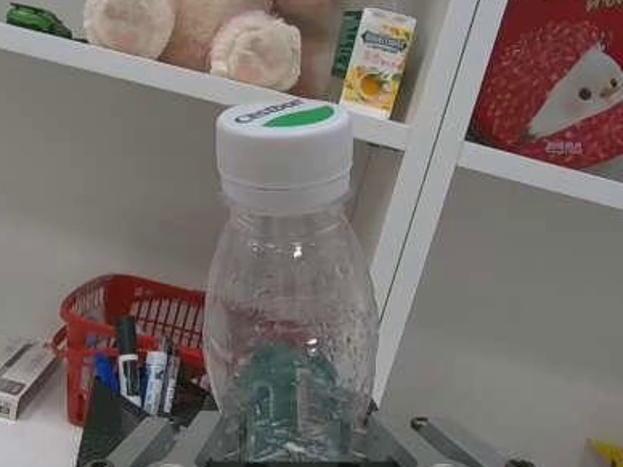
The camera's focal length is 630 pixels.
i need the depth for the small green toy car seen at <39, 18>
about 504 mm

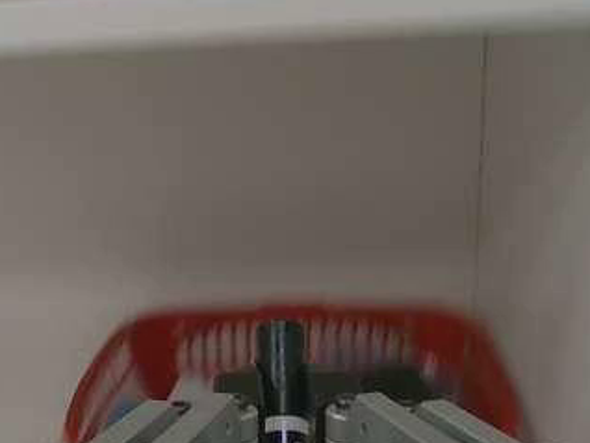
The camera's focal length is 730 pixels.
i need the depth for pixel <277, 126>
about 479 mm

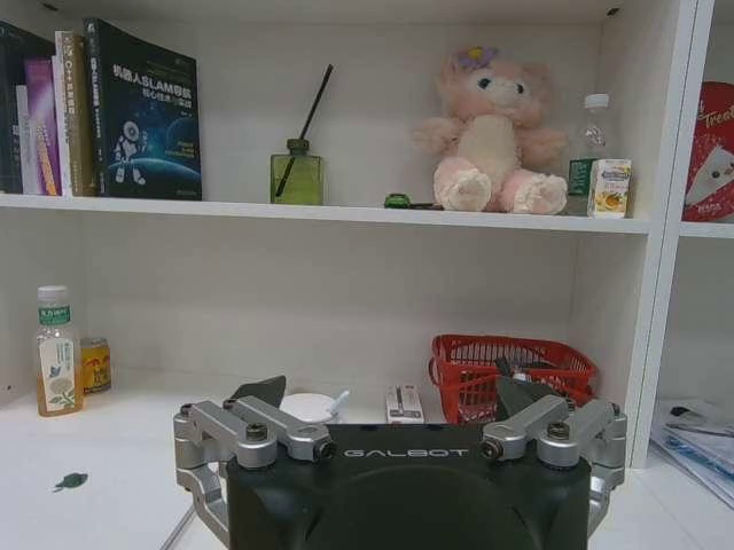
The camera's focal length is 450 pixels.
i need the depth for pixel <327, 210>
about 587 mm

